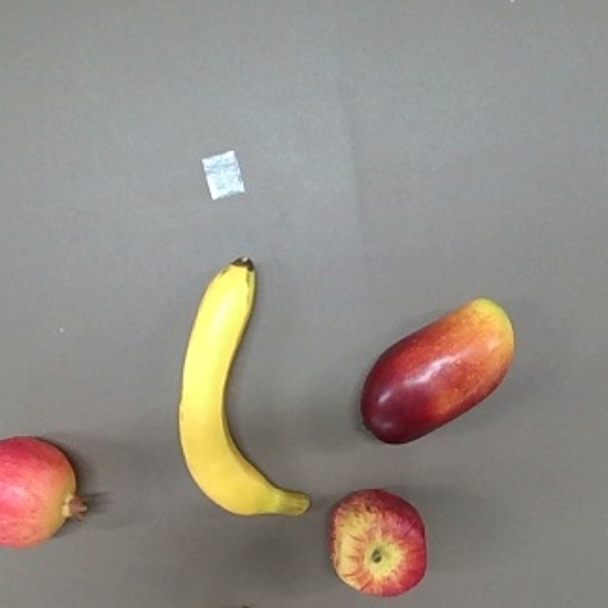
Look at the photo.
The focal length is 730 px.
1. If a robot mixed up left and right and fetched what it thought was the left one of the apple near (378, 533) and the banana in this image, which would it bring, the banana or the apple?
The apple.
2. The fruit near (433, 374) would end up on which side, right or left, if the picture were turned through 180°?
Left.
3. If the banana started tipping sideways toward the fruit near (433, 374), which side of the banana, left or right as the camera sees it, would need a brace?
Right.
